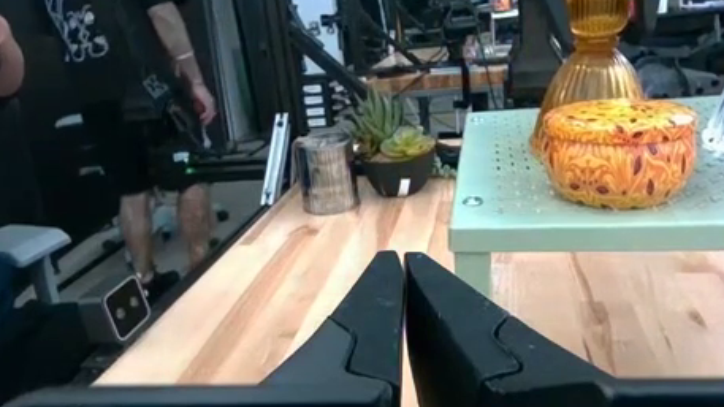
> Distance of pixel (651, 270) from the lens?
roughly 17.3 in
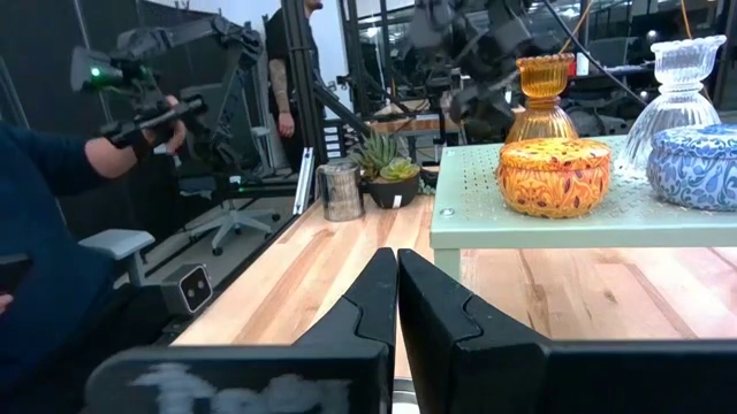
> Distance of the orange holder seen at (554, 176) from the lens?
roughly 8.0 in
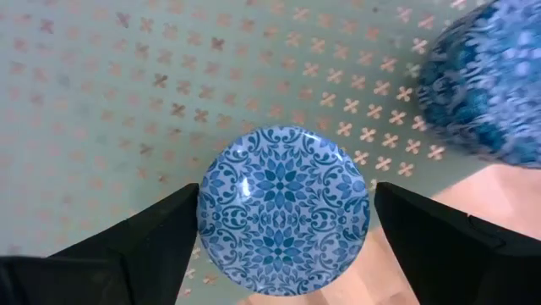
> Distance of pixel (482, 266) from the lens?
roughly 2.5 in
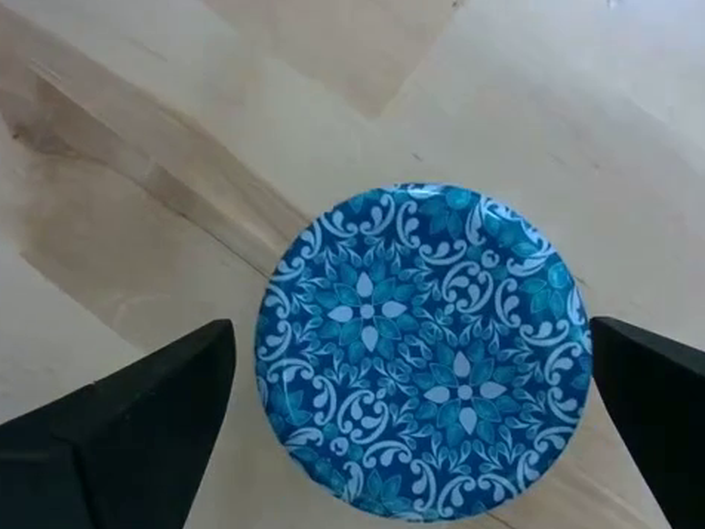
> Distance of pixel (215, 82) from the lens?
roughly 5.5 in
